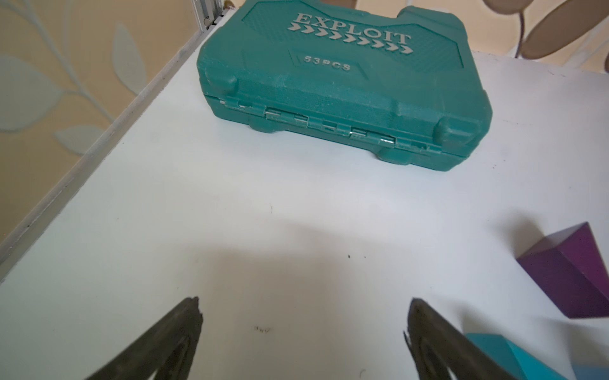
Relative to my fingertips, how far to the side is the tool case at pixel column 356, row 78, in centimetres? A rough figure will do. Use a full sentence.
Lining my fingers up with the tool case at pixel column 356, row 78 takes a sideways move of 4 centimetres right.
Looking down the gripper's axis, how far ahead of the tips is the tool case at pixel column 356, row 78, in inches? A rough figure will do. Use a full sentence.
Only counting the approach direction, the tool case at pixel column 356, row 78 is forward of the fingertip plane by 5 inches.
